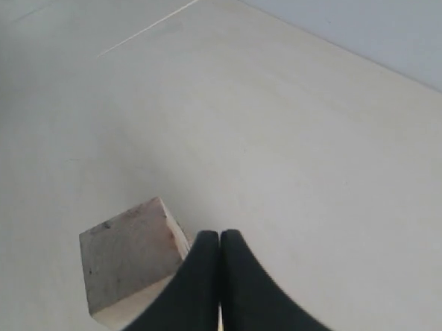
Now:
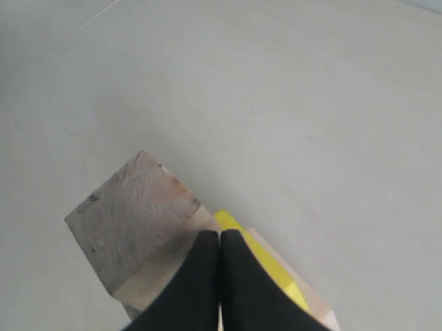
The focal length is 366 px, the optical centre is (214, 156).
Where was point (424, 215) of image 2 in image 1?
[398, 261]
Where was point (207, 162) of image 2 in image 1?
[201, 195]
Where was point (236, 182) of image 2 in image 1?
[227, 216]
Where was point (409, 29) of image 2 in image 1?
[394, 89]
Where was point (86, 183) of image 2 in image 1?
[84, 206]
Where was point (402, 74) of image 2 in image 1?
[385, 130]
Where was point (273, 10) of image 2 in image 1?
[273, 60]
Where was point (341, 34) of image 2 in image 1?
[332, 88]
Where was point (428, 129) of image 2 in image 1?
[406, 182]
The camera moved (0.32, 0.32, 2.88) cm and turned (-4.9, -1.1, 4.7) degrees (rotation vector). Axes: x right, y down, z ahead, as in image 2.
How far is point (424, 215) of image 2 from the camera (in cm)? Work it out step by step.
Match in image 1: (398, 261)
Lens distortion: small
Corrected for the turn = (398, 261) rotated by (4.9, 1.1, -4.7) degrees = (410, 213)
Disparity in x = 410 - 424 = -14 px
Pixels from centre = 410 - 214 = 196 px
Depth = (focal length * move right - pixels from centre * move ahead) / disparity = (366 * 0.32 - 196 * 2.88) / (-14) = (117.12 - 564.48) / (-14) = -447.36 / (-14) = 32.0 cm
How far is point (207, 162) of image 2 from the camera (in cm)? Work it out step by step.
Match in image 1: (201, 195)
Lens distortion: small
Corrected for the turn = (201, 195) rotated by (4.9, 1.1, -4.7) degrees = (210, 164)
Disparity in x = 210 - 207 = 3 px, too small to triangulate
Estimated depth: about 42.4 cm
